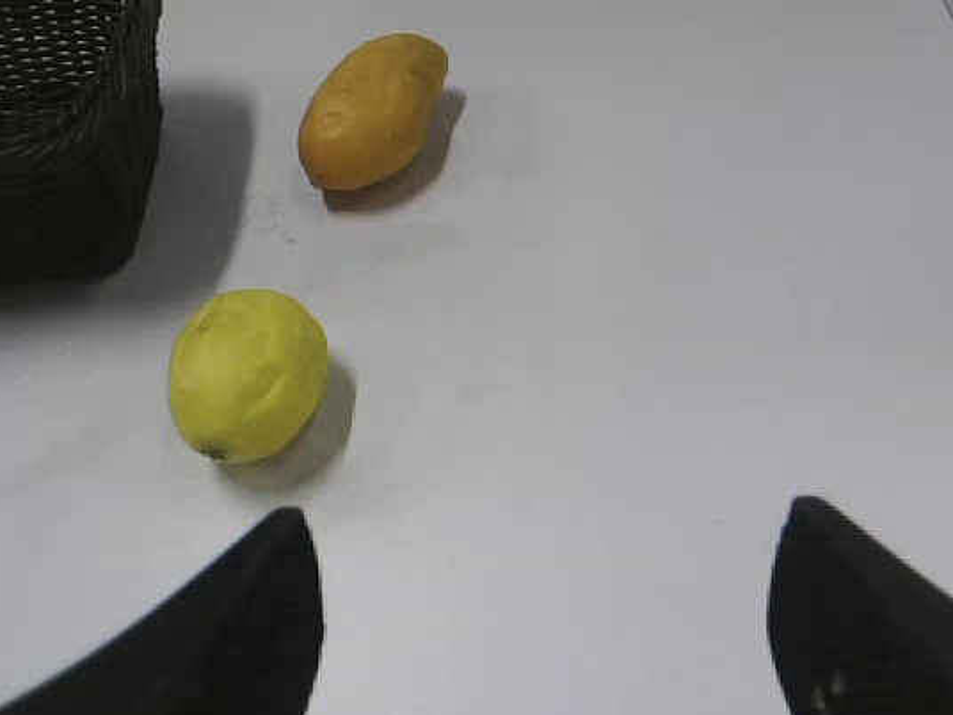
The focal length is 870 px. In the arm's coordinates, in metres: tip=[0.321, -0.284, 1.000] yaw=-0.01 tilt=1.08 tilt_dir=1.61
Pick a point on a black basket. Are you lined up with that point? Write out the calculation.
Black basket: pixel (75, 114)
Where the gripper would land if lowered straight down: below the picture
Gap right in the picture ≈ -0.215 m
Gap up in the picture ≈ 0.287 m
Picture right, in the arm's axes = (cos(yaw), sin(yaw)) = (cos(-0.01), sin(-0.01)) = (1.000, -0.010)
Picture up, in the arm's axes = (-sin(yaw), cos(yaw)) = (0.010, 1.000)
Move = gap right × picture right + gap up × picture up = -0.215 × (1.000, -0.010) + 0.287 × (0.010, 1.000) = (-0.212, 0.289) m
New position = tip + move = (0.321, -0.284) + (-0.212, 0.289) = (0.109, 0.005) m
Length of the move = √((-0.212)² + 0.289²) = 0.358 m
Lined up (within 0.02 m)? 0.358 ≥ 0.02, so no
